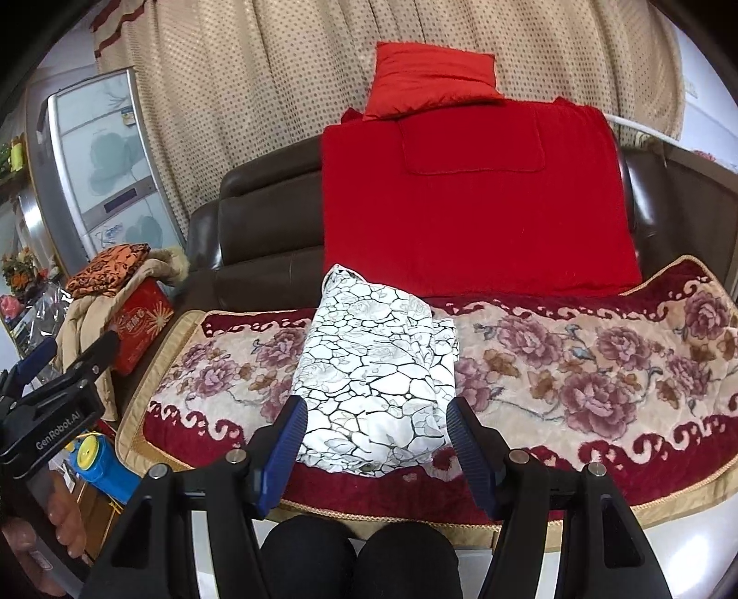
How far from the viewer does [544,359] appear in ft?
1.414

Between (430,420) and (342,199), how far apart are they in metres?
0.633

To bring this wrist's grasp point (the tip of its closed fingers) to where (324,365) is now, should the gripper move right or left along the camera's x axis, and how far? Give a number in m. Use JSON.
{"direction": "left", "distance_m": 0.074}

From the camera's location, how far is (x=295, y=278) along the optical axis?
0.788 meters

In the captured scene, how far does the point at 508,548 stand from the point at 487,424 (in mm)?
348

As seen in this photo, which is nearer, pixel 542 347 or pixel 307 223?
pixel 542 347

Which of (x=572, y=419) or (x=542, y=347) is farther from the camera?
(x=542, y=347)

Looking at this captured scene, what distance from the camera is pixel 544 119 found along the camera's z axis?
0.514 metres

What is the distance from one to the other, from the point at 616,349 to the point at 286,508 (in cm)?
66.2

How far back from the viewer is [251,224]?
2.787 feet

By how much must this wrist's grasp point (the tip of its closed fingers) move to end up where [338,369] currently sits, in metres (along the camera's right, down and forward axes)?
(-0.052, 0.030, 0.274)

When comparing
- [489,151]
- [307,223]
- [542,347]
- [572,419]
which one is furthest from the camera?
[307,223]

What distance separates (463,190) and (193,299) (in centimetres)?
94.8

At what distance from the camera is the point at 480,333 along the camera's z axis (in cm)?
50.2

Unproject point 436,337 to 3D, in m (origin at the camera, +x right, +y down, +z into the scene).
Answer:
(0.103, 0.024, 0.457)

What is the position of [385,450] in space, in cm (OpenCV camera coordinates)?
(1.4, 14.6, 30.1)

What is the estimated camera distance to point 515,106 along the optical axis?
0.532 metres

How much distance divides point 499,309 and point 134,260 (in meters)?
1.008

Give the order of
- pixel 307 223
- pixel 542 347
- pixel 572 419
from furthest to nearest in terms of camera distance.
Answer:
1. pixel 307 223
2. pixel 542 347
3. pixel 572 419

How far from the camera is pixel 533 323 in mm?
513

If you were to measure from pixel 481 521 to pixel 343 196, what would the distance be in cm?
78.0

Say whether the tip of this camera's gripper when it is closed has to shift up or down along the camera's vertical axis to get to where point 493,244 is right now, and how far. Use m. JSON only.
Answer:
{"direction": "up", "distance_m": 0.230}

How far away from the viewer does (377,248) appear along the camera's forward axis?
2.357ft

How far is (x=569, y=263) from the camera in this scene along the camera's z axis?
563 mm

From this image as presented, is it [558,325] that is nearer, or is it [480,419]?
[480,419]

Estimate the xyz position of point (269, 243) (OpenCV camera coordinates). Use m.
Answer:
(-0.337, -0.259, 0.847)

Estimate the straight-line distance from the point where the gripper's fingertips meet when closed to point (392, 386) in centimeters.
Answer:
23.4
